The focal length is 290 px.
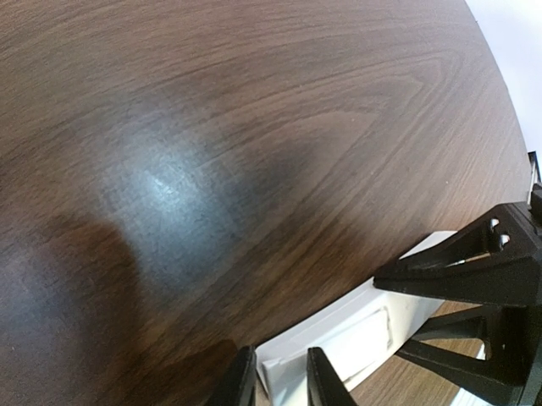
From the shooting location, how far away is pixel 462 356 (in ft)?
0.351

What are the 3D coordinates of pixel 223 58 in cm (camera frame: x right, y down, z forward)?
(-2.4, -6.6, 11.0)

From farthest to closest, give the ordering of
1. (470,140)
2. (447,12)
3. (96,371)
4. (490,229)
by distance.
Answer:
(447,12) > (470,140) > (490,229) > (96,371)

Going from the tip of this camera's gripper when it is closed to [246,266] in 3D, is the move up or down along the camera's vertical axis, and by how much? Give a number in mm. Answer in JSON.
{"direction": "up", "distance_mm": 31}

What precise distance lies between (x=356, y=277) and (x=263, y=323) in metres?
0.055

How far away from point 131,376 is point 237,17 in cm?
16.1

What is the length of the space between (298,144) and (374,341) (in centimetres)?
9.5

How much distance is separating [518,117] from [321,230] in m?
0.573

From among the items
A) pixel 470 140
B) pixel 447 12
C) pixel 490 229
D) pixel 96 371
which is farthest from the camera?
pixel 447 12

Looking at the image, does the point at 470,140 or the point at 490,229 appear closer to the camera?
the point at 490,229

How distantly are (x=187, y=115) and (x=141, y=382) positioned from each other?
0.337 ft

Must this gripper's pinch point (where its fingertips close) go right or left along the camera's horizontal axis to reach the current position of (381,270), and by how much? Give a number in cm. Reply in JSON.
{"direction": "right", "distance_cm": 4.9}

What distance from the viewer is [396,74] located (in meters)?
0.175

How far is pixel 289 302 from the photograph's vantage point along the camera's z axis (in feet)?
0.386

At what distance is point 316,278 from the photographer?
126 millimetres

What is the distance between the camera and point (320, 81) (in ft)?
0.448

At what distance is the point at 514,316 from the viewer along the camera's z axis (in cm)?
11.1

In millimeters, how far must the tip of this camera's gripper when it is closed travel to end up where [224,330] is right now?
25

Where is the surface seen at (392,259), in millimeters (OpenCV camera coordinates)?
(66, 28, 154)

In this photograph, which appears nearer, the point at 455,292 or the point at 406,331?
the point at 455,292

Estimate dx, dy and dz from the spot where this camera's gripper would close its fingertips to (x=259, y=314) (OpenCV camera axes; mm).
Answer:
(-9, -11, 17)

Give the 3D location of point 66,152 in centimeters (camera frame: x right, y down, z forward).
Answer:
(-7.3, -2.0, 7.8)

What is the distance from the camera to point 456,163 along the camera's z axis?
0.686 feet

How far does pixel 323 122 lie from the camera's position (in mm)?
135

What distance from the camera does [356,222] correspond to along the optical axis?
141mm

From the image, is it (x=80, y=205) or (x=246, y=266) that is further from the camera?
(x=246, y=266)
